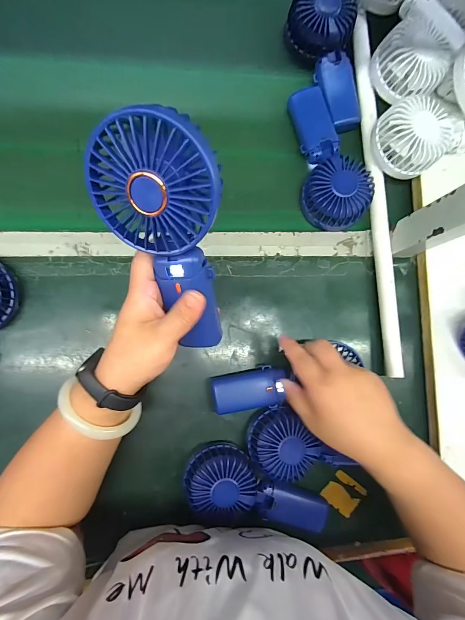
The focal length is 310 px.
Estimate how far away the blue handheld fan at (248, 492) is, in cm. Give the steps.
Edge pixels: (192, 455), (321, 532)
True span ≈ 18.4 cm
Span in pixels = √((321 - 192)² + (532 - 455)²) = 150 px
Depth = focal length · true span / span in pixels = 310 · 18.4 / 150 = 38.0 cm
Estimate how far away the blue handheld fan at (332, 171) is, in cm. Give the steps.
Edge pixels: (317, 85), (336, 231)
True span ≈ 19.1 cm
Span in pixels = √((336 - 317)² + (231 - 85)²) = 147 px
Depth = focal length · true span / span in pixels = 310 · 19.1 / 147 = 40.3 cm
